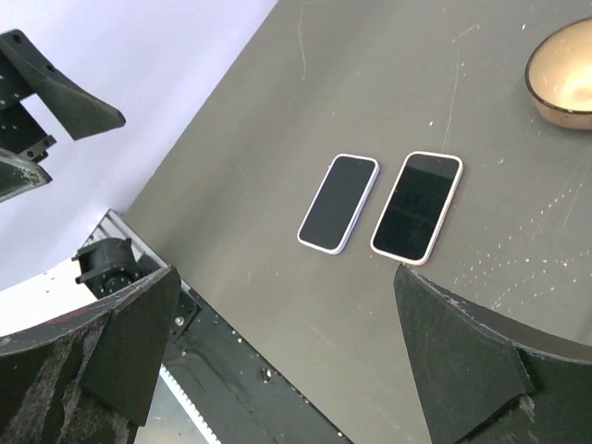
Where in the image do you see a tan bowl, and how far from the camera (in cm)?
[564, 74], 42.3 cm

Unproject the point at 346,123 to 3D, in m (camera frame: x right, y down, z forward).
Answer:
(0.083, -0.166, 0.591)

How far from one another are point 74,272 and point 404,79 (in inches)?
22.56

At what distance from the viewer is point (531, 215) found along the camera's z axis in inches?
15.87

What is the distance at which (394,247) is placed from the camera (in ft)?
1.490

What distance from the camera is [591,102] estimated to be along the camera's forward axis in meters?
0.412

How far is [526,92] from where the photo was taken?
0.465 m

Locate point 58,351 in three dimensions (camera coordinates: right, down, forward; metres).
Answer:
(-0.048, 0.025, 0.072)

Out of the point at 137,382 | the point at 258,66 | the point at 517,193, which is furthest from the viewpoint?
the point at 258,66

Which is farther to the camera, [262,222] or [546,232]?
[262,222]

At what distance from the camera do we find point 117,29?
69.1 cm

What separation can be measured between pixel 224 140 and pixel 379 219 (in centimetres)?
39.2

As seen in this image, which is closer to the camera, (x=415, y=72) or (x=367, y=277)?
(x=367, y=277)

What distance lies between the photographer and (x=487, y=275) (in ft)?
1.313

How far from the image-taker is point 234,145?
707 mm

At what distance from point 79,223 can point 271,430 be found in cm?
63.0

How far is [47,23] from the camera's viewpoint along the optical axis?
62.1 centimetres

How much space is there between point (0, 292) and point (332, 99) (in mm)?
579
